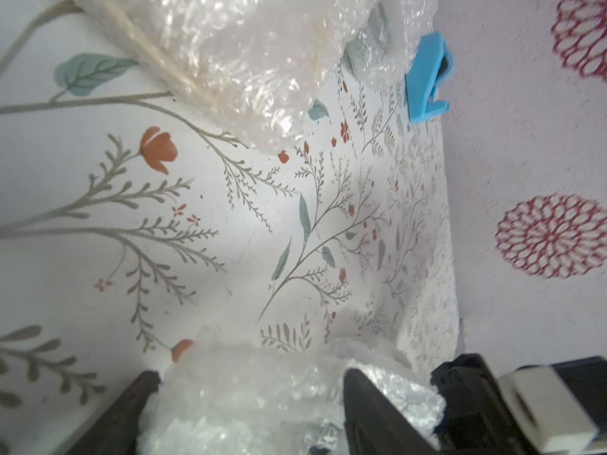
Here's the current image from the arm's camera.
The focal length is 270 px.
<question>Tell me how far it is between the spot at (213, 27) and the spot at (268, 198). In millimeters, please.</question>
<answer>71</answer>
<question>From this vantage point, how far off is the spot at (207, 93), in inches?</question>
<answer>4.1</answer>
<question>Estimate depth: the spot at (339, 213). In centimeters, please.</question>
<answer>20.5</answer>
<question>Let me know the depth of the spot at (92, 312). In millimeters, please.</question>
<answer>73</answer>
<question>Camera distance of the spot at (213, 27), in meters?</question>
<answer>0.096</answer>
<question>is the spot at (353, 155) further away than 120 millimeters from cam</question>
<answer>Yes.</answer>
